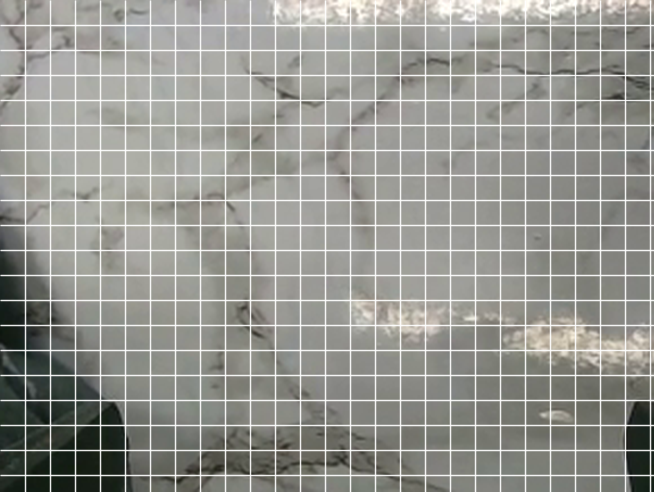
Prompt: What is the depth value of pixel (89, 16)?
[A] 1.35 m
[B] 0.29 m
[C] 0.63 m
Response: B

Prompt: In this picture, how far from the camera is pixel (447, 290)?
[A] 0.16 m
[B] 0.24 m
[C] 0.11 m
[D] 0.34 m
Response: B

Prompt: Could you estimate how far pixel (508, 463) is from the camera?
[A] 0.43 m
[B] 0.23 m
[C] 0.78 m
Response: B

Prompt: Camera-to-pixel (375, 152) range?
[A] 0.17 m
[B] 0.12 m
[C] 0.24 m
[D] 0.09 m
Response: C

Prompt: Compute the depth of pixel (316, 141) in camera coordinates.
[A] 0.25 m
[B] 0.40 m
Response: A

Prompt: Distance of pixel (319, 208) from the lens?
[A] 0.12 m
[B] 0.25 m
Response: B

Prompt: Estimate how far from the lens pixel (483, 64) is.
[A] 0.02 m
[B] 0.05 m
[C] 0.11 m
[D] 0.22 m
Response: D

